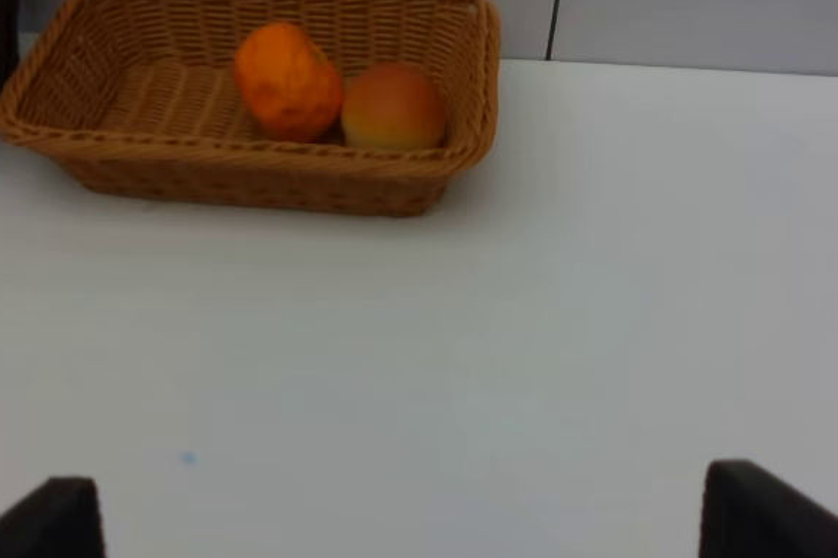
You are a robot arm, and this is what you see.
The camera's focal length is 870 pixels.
fingertips to the tan basket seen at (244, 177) (millimetres) = 380
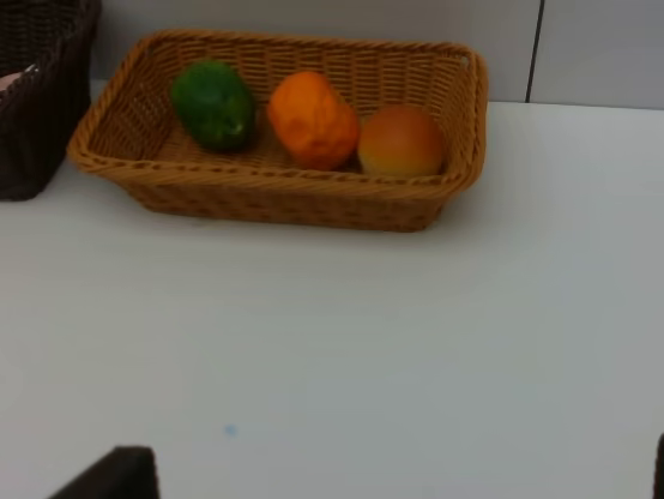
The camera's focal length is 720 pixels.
fingertips to the tan basket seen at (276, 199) (millimetres) = 382
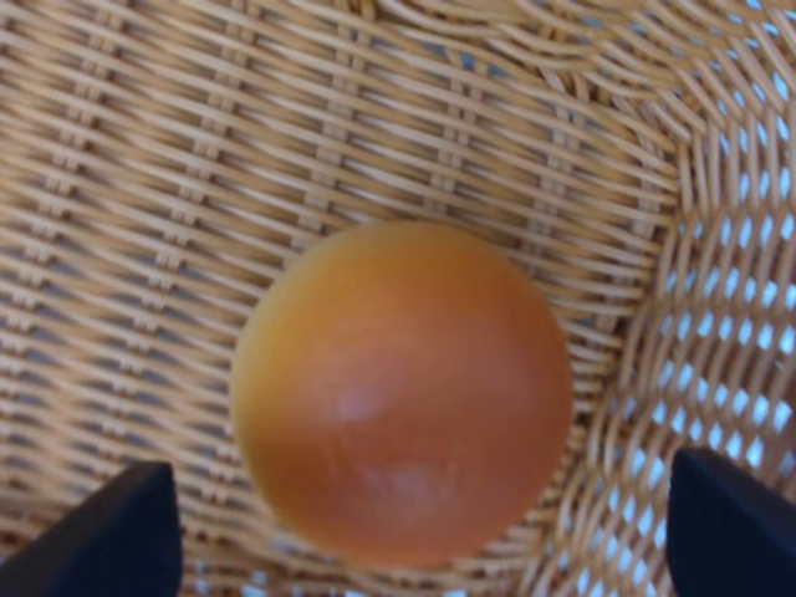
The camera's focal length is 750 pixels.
fingertips to the light tan basket seen at (187, 187) (millimetres) = 86
